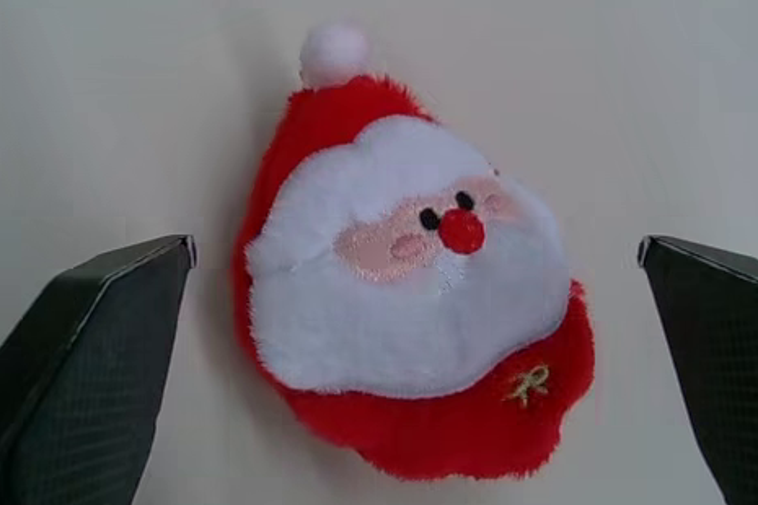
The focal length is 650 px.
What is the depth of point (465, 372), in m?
0.113
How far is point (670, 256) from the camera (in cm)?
9.4
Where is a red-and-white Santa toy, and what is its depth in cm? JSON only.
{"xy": [409, 297], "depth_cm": 11.4}
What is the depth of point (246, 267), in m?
0.121
